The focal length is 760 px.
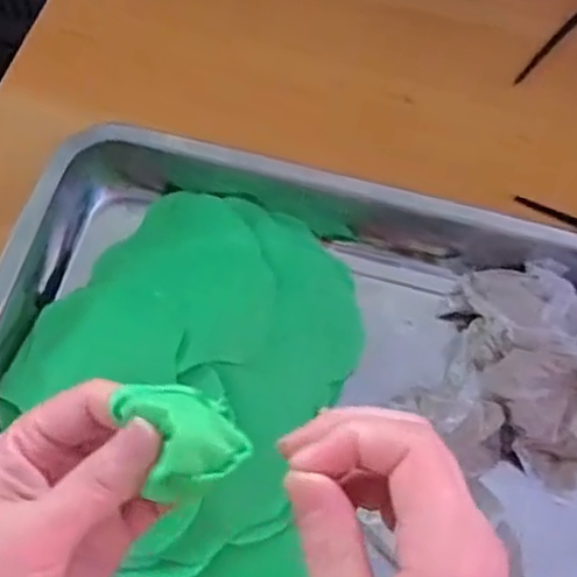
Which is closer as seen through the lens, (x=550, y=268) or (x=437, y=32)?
(x=550, y=268)

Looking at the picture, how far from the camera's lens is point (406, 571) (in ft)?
0.771

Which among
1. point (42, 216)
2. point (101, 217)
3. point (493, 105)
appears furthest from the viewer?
point (493, 105)

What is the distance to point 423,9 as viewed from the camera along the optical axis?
0.550 m

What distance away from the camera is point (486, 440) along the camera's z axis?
38.6 centimetres

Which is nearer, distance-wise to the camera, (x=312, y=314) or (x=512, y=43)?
(x=312, y=314)

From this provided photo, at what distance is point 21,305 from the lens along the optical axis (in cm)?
38.8

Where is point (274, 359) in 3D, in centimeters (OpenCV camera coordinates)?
(-0.7, 3.6, 38.9)

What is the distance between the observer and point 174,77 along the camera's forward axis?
19.81 inches

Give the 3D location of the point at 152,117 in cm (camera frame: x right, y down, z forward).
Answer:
(-8.9, -11.3, 49.1)

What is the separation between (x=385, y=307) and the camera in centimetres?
44.7

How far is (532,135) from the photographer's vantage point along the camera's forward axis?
0.504 metres

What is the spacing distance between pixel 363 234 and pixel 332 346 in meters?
0.085

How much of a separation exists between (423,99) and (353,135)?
56mm

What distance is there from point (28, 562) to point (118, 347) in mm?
142

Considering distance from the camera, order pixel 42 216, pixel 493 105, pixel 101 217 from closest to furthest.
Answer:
pixel 42 216 → pixel 101 217 → pixel 493 105

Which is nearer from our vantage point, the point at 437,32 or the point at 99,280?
the point at 99,280

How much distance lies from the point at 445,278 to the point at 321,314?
83 millimetres

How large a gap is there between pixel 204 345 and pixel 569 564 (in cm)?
20.3

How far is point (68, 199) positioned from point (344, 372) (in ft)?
0.590

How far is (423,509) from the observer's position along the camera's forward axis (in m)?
0.235

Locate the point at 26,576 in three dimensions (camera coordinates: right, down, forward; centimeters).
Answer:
(-8.5, 9.3, 24.5)

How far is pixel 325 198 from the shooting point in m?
0.456
